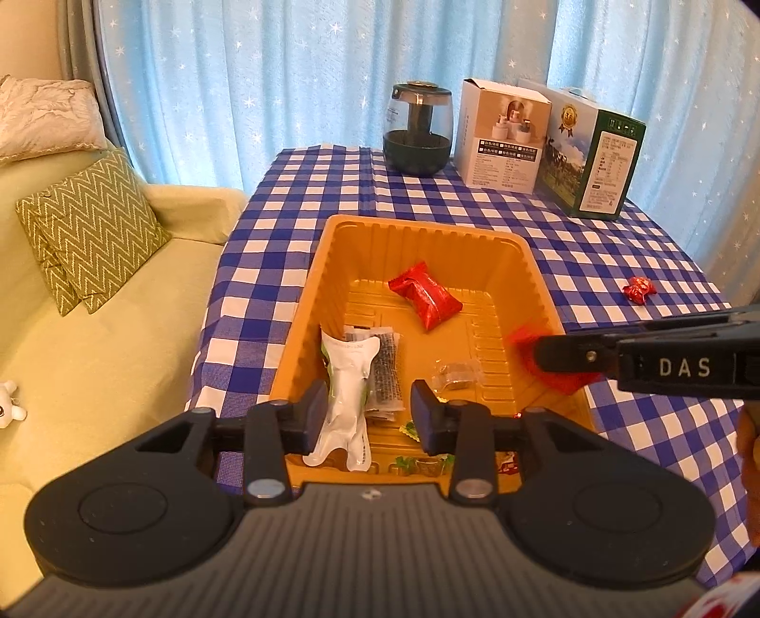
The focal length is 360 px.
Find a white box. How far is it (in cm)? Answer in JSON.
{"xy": [502, 121], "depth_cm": 50.3}
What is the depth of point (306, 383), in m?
0.23
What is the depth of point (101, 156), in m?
0.80
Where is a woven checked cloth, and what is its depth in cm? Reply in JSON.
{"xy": [584, 258], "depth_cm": 44.1}
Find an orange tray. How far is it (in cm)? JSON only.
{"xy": [489, 271], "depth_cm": 36.8}
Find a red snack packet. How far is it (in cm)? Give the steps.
Pixel: (431, 299)
Edges: (404, 272), (446, 319)
Size in the image = √((446 − 404)² + (319 − 272)²) = 63 px
Real size ≈ 6.2 cm
Distance = focal length × real size ÷ size in the image = 360 × 6.2 ÷ 63 = 35.4 cm
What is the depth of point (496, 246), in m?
0.35
